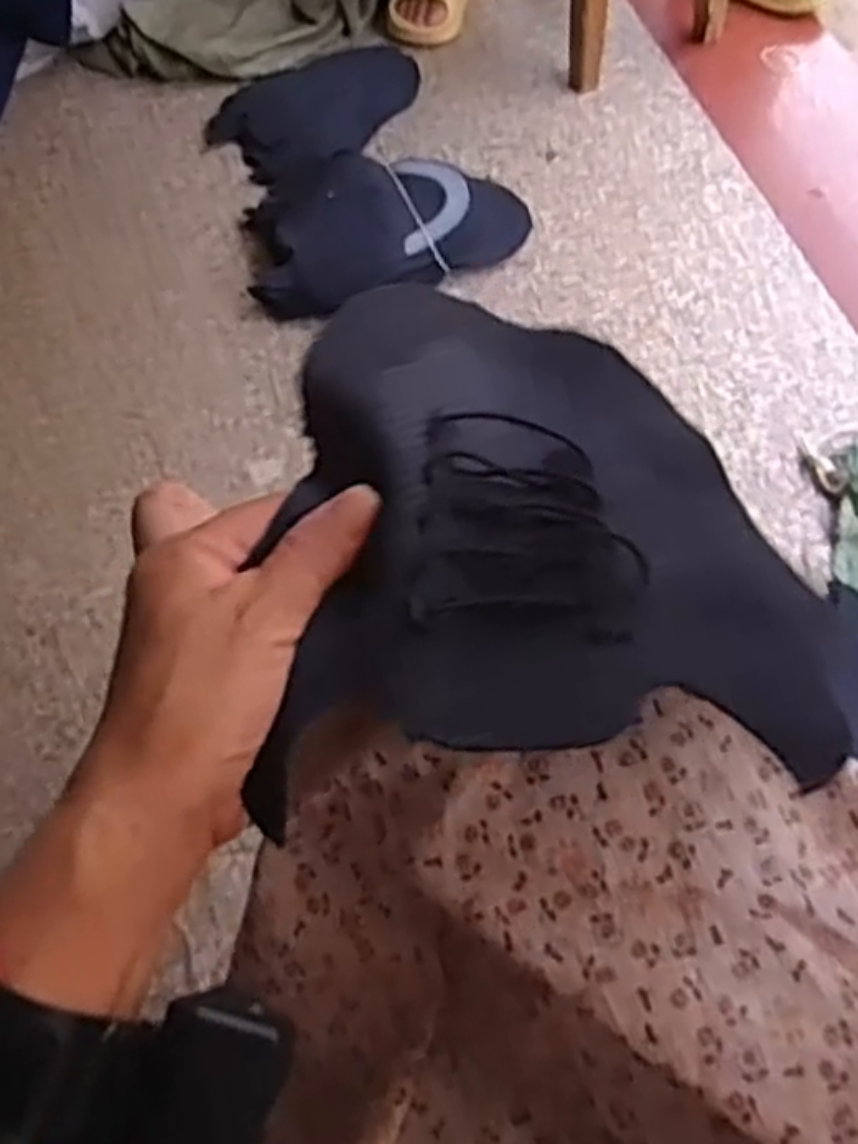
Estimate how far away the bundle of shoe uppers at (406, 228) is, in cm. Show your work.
Edge pixels: (250, 286), (527, 206)
Actual span: about 32.6 cm
Apparent span = sqrt((527 - 250)^2 + (286 - 206)^2) = 288 px
Focal length: about 1090 px
Distance = focal length * actual span / apparent span = 1090 * 32.6 / 288 = 123.4 cm
